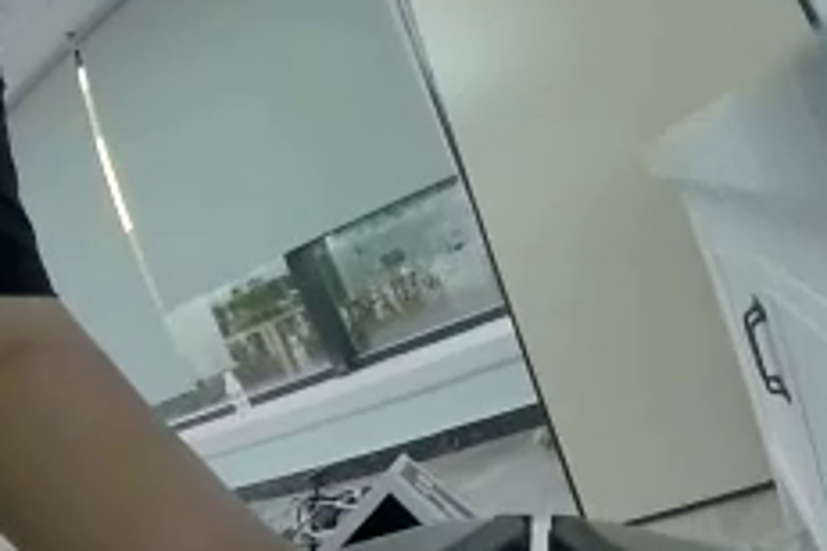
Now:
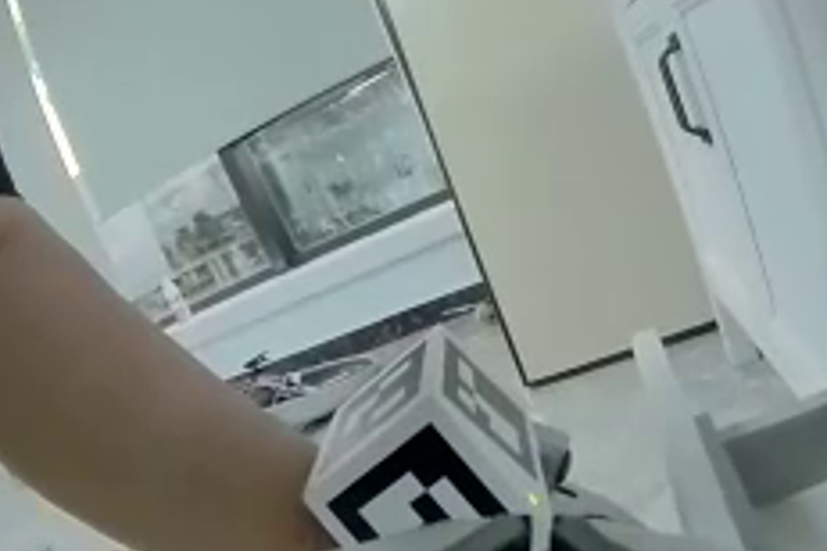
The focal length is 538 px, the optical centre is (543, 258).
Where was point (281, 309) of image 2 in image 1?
[340, 414]
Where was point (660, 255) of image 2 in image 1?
[717, 404]
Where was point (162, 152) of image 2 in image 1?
[231, 251]
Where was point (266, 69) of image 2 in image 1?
[332, 181]
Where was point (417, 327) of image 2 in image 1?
[473, 443]
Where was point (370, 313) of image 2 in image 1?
[428, 425]
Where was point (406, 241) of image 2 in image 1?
[465, 359]
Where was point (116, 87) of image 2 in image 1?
[184, 185]
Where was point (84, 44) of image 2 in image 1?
[153, 141]
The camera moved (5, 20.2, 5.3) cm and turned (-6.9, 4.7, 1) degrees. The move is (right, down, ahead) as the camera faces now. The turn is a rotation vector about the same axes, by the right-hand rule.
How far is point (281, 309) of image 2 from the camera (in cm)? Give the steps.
Same point in image 1: (340, 414)
Lens distortion: too large to triangulate
Depth ≈ 201.5 cm
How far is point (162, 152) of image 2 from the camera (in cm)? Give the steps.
Same point in image 1: (231, 251)
Lens distortion: too large to triangulate
Depth ≈ 206.6 cm
